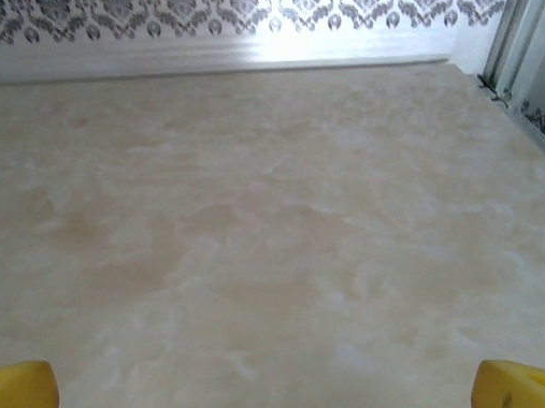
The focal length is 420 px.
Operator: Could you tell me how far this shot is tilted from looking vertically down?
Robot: around 49°
